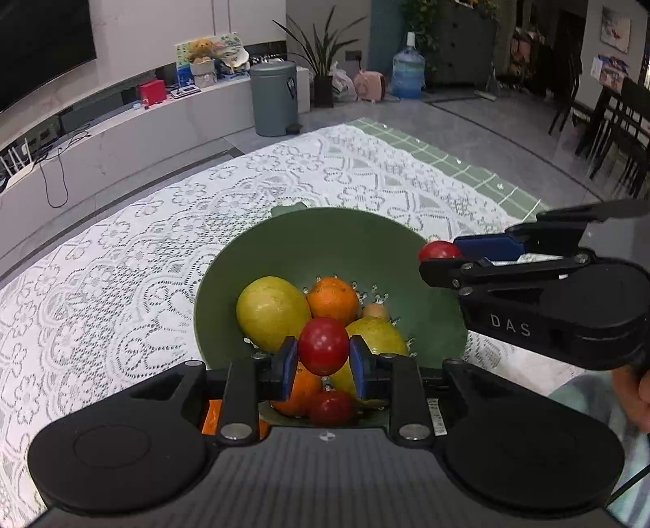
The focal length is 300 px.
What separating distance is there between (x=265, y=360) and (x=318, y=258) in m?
0.19

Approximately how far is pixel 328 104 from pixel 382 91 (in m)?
0.46

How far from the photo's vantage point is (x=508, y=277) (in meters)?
0.11

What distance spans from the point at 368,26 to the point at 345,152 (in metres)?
2.12

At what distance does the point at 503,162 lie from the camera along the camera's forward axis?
1.45 metres

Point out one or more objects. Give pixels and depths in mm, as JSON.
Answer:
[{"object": "small red fruit", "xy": [330, 408], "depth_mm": 183}, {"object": "green colander bowl", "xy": [325, 244], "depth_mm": 285}, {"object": "small red tomato", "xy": [323, 345], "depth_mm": 142}]

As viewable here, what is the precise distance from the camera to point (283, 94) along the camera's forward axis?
4.453ft

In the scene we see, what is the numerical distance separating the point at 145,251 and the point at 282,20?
193.2 cm

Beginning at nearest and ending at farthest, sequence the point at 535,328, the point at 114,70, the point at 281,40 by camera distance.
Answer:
1. the point at 535,328
2. the point at 114,70
3. the point at 281,40

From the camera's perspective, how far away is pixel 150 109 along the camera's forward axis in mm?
1185

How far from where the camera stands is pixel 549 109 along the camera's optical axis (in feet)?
9.33

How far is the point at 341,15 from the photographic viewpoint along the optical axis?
159.9 cm

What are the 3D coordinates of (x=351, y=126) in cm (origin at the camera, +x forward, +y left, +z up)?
(61.1, -5.4, 31.8)

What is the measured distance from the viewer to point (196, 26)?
117.1cm

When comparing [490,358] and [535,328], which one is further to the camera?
[490,358]

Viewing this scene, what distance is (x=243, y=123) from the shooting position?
1.55 m

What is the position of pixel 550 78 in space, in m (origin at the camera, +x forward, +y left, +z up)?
(2.972, -3.458, 2.970)

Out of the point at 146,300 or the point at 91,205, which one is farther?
the point at 91,205
